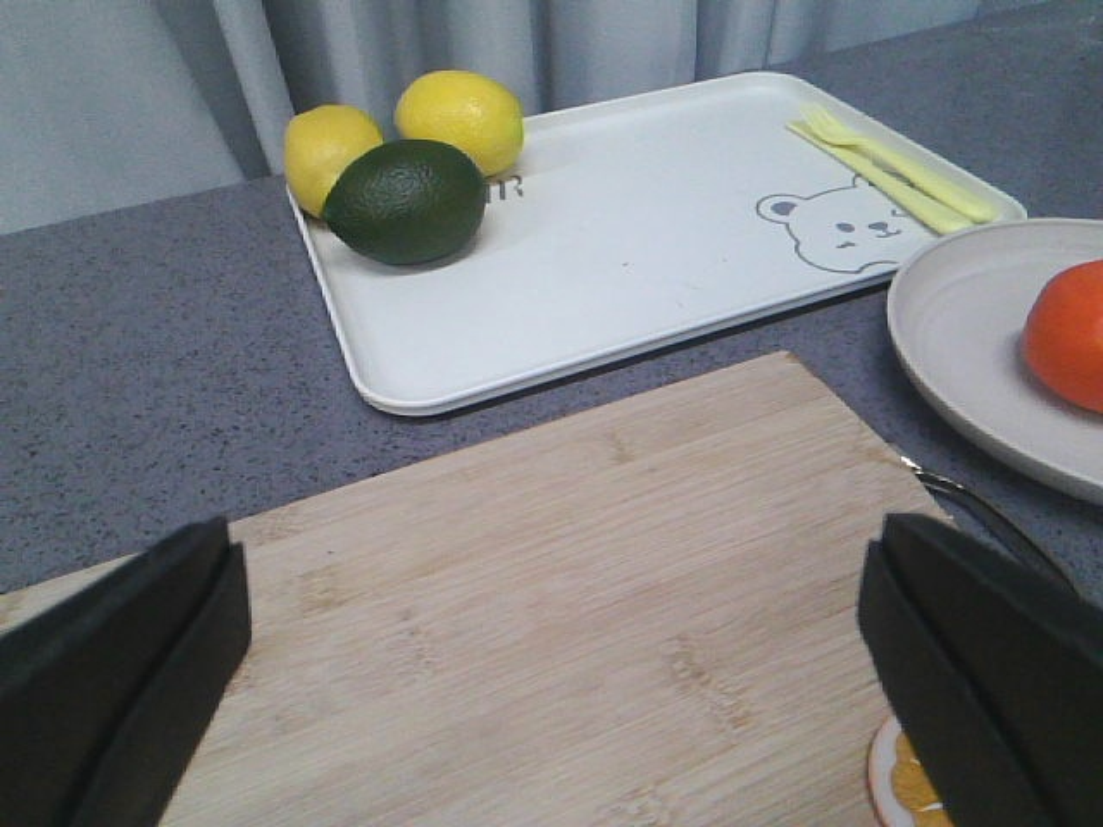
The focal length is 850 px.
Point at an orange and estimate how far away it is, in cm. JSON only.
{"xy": [1062, 335], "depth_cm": 35.2}
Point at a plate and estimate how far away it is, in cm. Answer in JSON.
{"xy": [962, 293], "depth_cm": 43.0}
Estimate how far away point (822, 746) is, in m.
0.244
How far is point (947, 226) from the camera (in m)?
0.470
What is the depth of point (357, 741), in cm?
25.0
